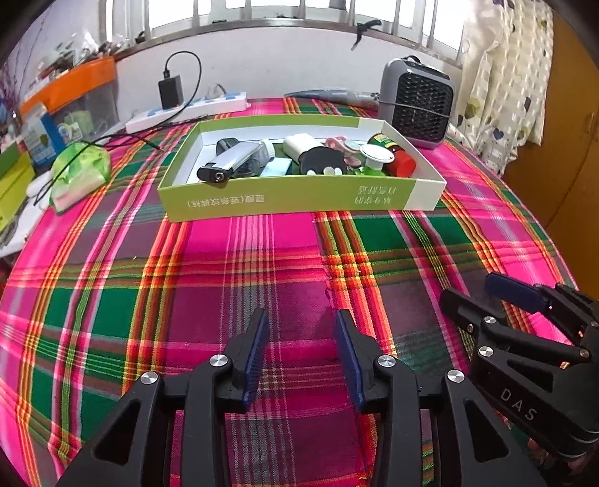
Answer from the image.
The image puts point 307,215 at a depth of 183 mm.
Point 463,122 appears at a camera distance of 491 mm.
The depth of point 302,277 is 145 mm.
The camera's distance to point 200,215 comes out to 171 mm.
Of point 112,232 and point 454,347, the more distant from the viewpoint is point 112,232.
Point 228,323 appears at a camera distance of 122 mm.
